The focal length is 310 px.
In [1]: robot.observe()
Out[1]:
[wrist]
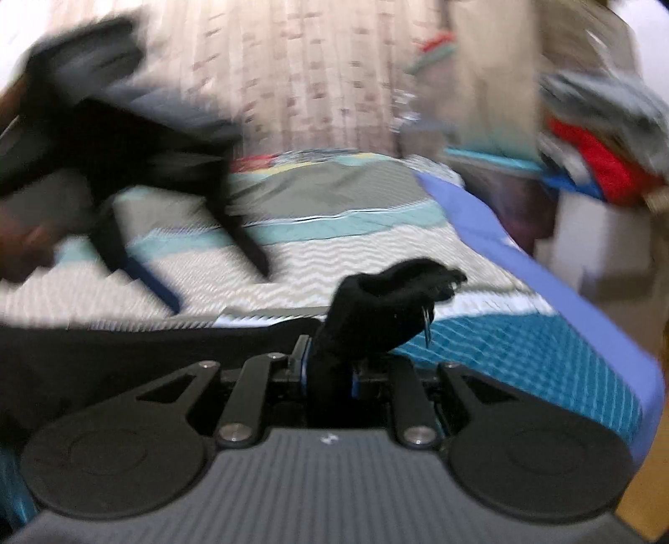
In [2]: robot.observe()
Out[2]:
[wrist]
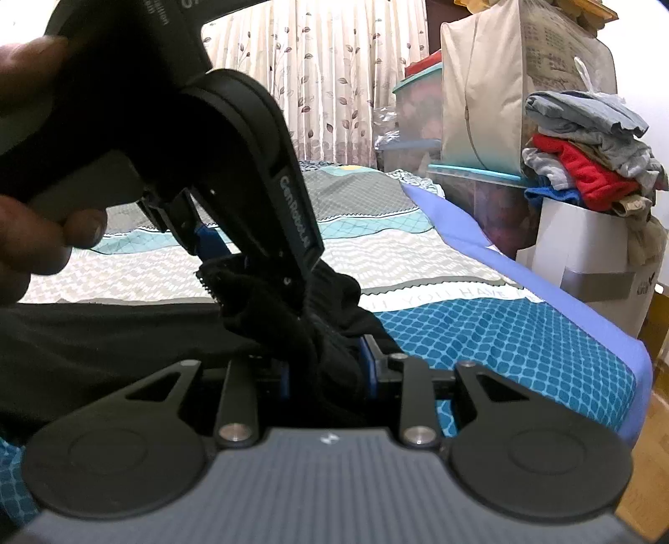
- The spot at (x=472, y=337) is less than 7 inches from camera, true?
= nope
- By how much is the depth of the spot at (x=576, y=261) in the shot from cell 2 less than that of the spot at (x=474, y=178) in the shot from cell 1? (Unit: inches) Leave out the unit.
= 11
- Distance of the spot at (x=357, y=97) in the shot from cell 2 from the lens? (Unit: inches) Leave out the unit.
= 52
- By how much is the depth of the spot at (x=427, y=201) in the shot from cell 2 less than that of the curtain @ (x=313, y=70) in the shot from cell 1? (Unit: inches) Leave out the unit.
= 21
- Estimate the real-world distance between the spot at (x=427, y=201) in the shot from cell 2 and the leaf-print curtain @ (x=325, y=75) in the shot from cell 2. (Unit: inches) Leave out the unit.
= 39
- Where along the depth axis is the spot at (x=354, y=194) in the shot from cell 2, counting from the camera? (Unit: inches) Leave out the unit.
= 28
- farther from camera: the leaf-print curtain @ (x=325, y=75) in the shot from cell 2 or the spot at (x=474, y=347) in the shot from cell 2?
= leaf-print curtain @ (x=325, y=75) in the shot from cell 2
